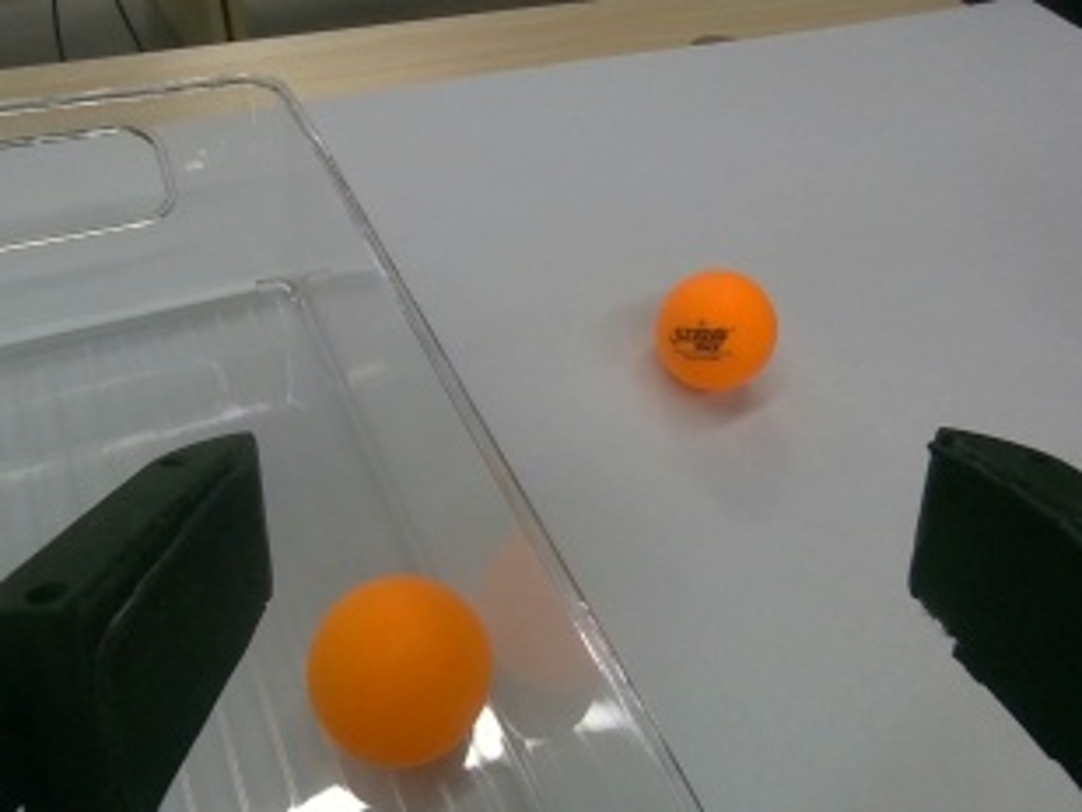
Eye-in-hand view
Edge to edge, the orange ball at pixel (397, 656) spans 1.5 in.
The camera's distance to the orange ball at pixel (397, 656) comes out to 6.1 in.
